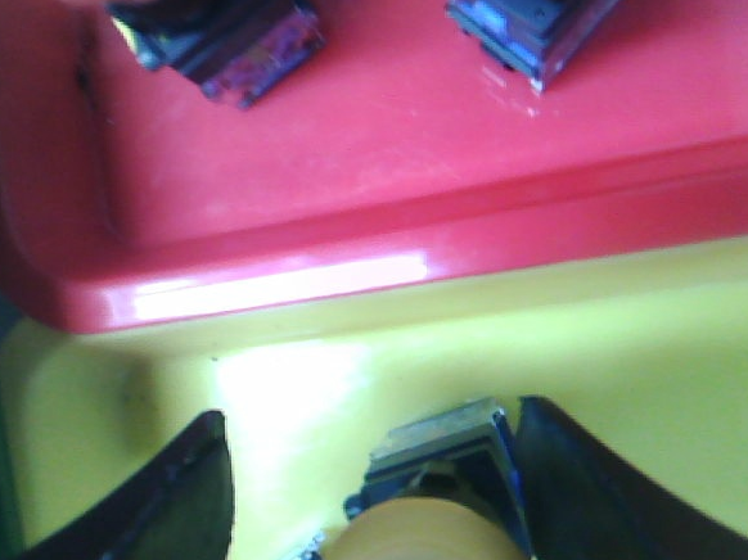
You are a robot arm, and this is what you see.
Prompt: The yellow tray @ (656, 347) is on the left or the right of the end effector? Reply in plain English.
Response: I'm going with right.

Prompt: What offset, measured in the gripper's frame, separates the fingertips from the red plastic tray @ (404, 161)? Reply in plain English.
Response: That's 0.007 m to the right, 0.039 m up and 0.085 m forward.

Prompt: Guess how far the yellow tray @ (656, 347) is from the lens. Reply in plain English.
Response: 0.170 m, roughly.

